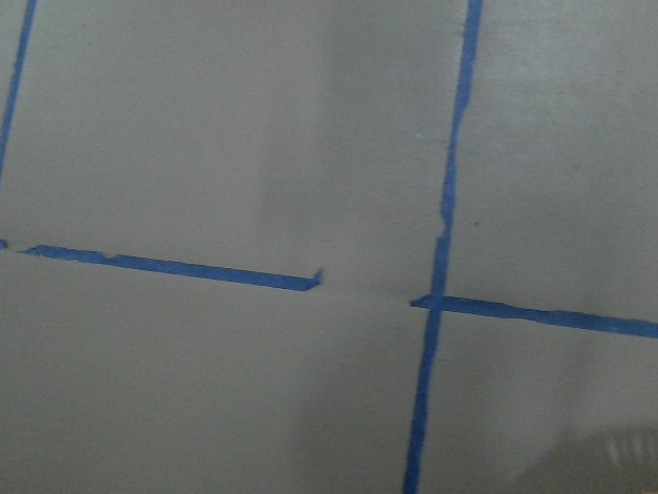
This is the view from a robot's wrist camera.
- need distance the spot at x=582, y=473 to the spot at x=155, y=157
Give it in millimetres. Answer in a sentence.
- The spot at x=582, y=473 and the spot at x=155, y=157 are 384 mm apart.
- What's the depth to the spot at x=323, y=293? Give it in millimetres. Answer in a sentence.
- Measured from the camera, the spot at x=323, y=293 is 354 mm away.
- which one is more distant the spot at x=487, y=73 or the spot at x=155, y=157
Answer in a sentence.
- Given the spot at x=487, y=73 and the spot at x=155, y=157, the farther one from the lens is the spot at x=155, y=157.
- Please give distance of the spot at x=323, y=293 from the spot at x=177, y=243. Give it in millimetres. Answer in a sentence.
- The direct distance between the spot at x=323, y=293 and the spot at x=177, y=243 works out to 126 mm.
